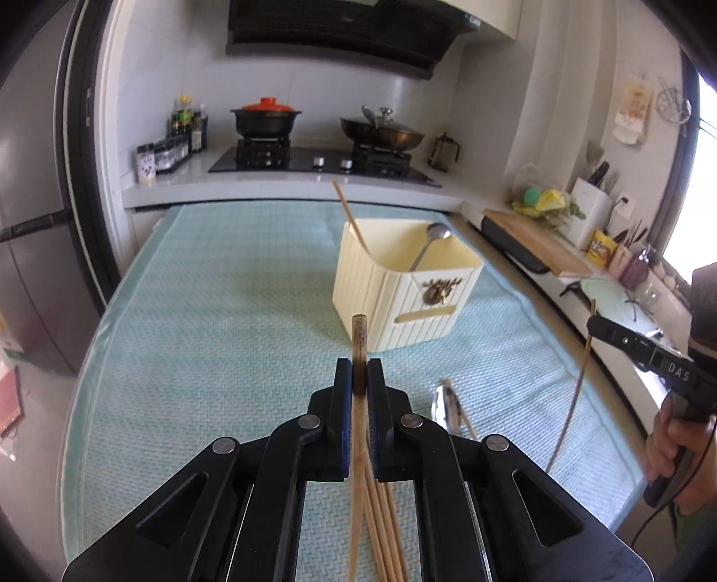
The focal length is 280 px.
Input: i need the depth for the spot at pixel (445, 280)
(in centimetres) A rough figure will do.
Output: The depth is 30 centimetres.
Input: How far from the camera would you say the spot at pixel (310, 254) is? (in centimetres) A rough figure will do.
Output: Roughly 50 centimetres.
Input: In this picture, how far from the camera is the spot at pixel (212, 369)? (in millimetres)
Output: Somewhere near 281 millimetres.
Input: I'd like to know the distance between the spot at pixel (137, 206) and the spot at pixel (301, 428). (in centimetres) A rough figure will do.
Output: My estimate is 80 centimetres.
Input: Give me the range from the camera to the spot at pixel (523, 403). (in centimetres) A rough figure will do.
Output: It's roughly 31 centimetres from the lens.
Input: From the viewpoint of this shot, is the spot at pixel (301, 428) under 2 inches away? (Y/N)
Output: N
